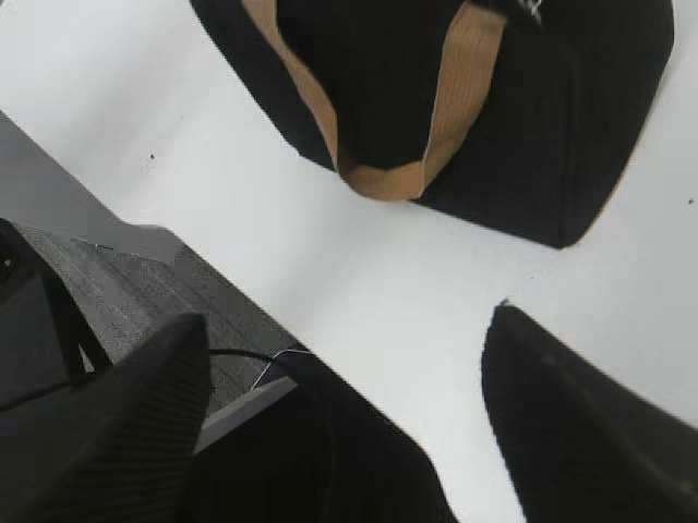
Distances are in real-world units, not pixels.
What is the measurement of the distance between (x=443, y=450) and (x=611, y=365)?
0.127m

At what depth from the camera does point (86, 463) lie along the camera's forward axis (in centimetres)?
6.8

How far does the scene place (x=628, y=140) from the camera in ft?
1.143

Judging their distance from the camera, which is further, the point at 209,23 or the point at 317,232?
the point at 317,232

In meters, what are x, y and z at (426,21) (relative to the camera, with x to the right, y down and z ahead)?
(0.035, -0.103, 0.252)

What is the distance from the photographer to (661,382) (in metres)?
0.336

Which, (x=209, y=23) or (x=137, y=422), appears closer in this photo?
(x=137, y=422)

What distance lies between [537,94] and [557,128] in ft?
0.066

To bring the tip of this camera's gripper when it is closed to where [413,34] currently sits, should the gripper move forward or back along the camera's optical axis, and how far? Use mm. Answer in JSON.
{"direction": "forward", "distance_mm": 140}

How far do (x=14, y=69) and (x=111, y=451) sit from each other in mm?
741

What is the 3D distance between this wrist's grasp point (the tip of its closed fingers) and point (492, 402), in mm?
33

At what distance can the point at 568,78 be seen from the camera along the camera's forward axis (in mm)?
241

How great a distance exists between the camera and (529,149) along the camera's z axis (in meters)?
0.281

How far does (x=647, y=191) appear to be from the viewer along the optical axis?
0.361 meters

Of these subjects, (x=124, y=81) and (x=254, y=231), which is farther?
(x=124, y=81)

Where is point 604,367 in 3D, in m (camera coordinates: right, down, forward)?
(0.164, 0.082, 0.350)

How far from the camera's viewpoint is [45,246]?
1585mm

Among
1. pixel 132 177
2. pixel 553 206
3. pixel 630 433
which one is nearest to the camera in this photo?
pixel 630 433

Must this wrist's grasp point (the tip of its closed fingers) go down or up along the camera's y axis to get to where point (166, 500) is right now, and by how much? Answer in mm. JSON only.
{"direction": "down", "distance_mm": 21}

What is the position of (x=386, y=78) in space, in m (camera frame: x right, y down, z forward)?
(0.020, -0.090, 0.298)

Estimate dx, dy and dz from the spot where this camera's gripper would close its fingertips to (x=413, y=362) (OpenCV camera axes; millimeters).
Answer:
(48, 64, 277)

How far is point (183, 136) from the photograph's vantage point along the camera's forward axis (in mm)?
534

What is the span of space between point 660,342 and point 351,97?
0.247m

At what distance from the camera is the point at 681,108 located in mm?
363

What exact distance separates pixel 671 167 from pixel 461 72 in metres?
0.188

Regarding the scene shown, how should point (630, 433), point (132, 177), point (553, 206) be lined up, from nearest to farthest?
1. point (630, 433)
2. point (553, 206)
3. point (132, 177)

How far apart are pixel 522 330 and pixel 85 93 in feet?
2.053
